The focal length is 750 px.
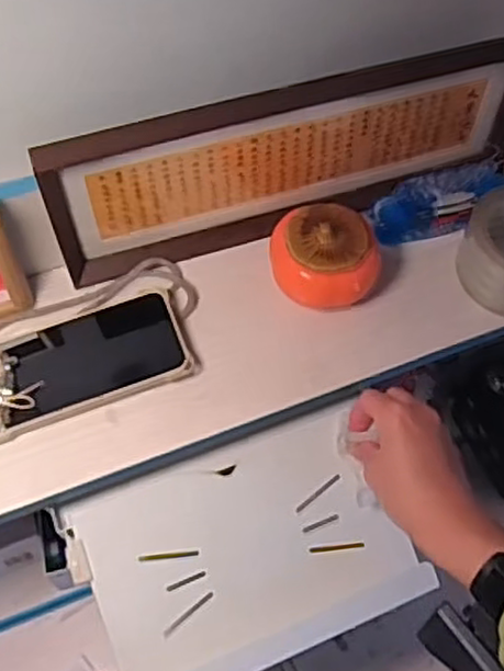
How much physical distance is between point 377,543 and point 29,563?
346 mm

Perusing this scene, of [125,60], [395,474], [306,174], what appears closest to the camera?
[395,474]

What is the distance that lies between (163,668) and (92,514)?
11.8 cm

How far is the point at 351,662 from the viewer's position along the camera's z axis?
27.73 inches

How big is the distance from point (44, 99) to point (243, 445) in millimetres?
303

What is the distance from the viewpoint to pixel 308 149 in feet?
2.017

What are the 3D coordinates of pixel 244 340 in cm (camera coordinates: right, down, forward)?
(-0.6, 0.4, 62.3)

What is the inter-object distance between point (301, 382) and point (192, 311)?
0.110 metres

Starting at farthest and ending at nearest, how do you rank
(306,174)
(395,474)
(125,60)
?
(306,174), (125,60), (395,474)

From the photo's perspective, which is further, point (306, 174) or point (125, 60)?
point (306, 174)

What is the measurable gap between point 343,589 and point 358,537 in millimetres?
39

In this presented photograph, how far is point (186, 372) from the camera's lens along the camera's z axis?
23.39 inches

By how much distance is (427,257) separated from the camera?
0.654m

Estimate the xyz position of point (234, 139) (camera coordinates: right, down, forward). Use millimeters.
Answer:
(-14, -155, 587)

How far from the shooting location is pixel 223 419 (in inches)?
23.20

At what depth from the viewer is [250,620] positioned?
1.885ft

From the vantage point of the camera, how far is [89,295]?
634mm

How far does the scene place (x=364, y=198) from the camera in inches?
26.40

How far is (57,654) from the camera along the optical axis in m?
0.714

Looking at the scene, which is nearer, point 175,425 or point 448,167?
point 175,425

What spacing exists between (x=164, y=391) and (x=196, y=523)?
10.1 cm

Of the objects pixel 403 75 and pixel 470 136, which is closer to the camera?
pixel 403 75

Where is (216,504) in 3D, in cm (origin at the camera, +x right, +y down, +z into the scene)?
(-2.6, 12.7, 58.2)
